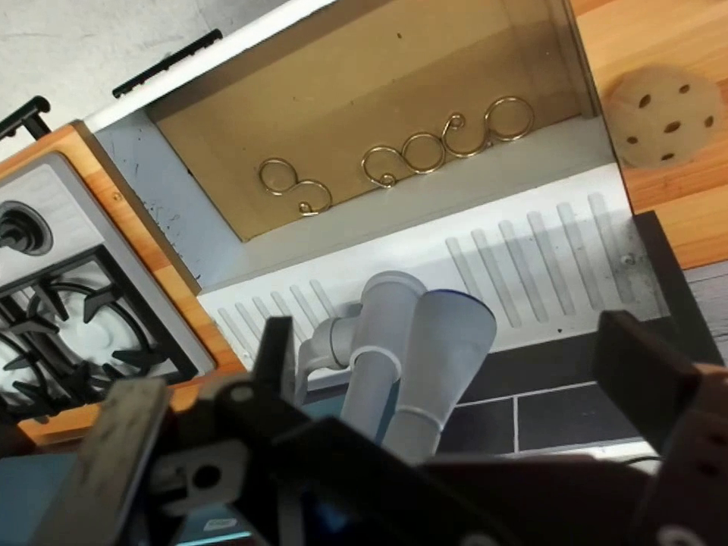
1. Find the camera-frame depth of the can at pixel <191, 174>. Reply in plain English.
This image doesn't seem to have a can in it.
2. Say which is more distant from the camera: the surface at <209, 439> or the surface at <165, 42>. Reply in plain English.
The more distant is the surface at <165, 42>.
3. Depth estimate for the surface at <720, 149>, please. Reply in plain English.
Roughly 12.2 inches.
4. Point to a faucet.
<442, 356>
